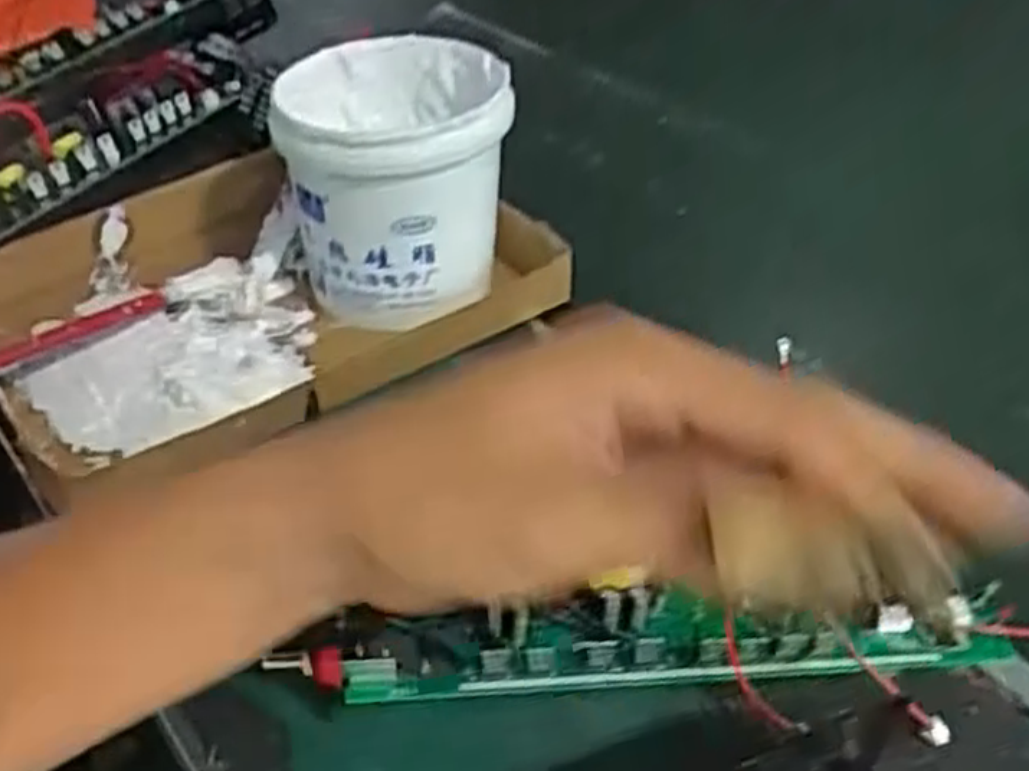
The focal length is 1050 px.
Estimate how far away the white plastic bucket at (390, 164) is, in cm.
59.2
